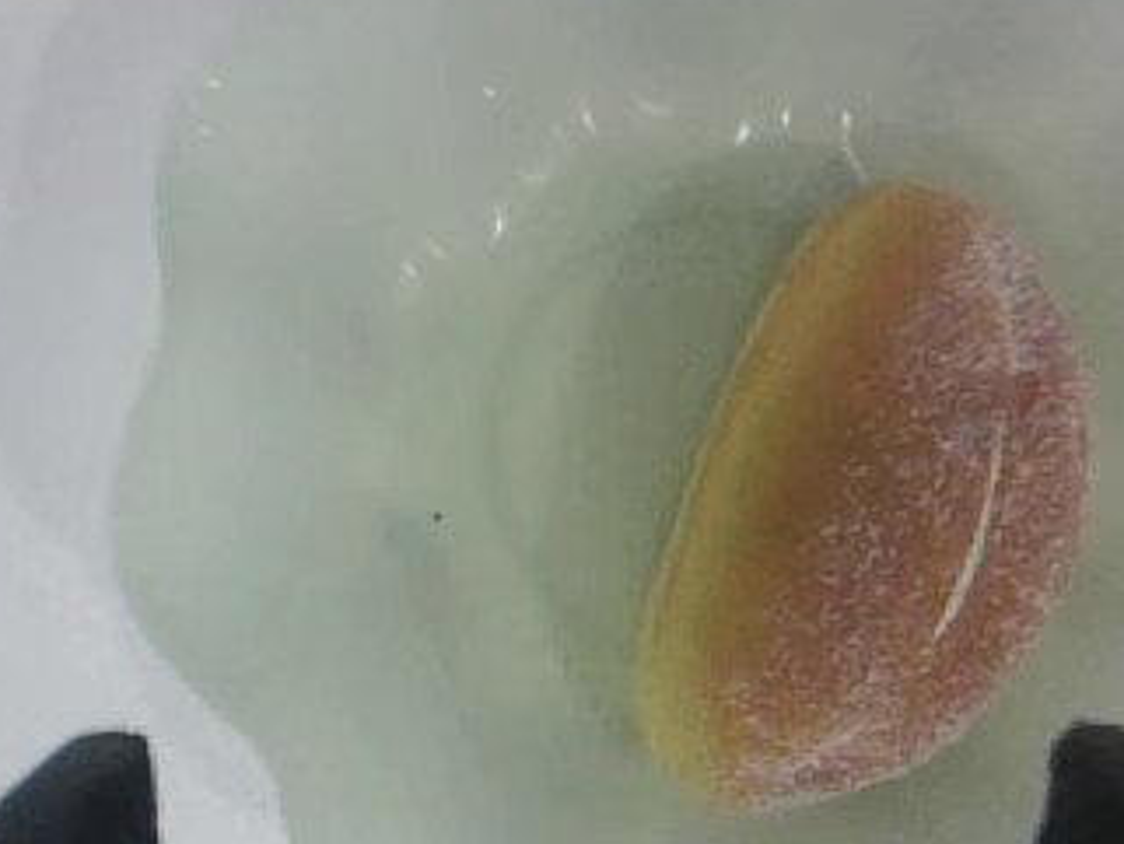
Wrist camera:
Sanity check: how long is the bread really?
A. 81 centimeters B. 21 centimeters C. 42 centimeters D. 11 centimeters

D

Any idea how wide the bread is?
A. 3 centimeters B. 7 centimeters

B

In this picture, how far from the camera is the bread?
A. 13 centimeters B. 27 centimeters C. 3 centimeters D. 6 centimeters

B

